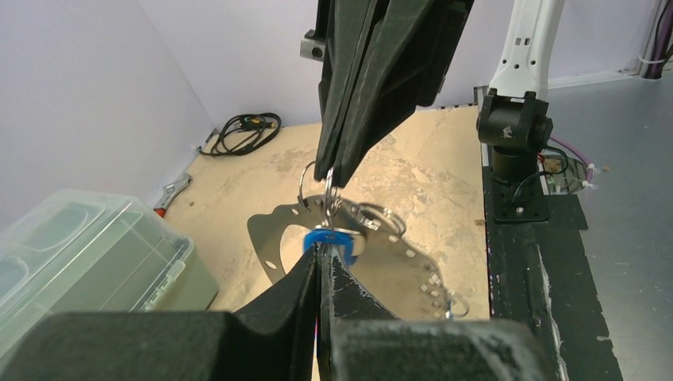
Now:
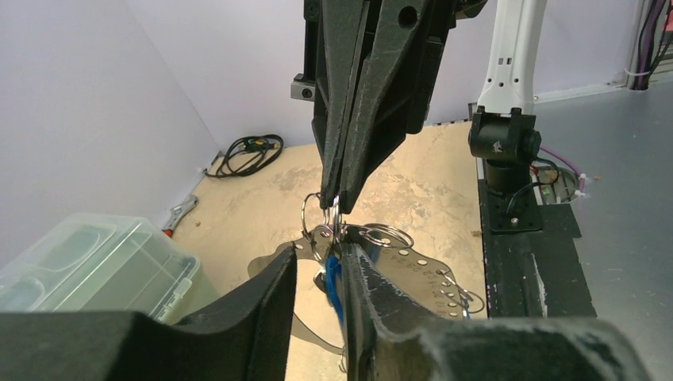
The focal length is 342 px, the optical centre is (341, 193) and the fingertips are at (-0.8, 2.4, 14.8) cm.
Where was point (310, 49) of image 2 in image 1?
[323, 5]
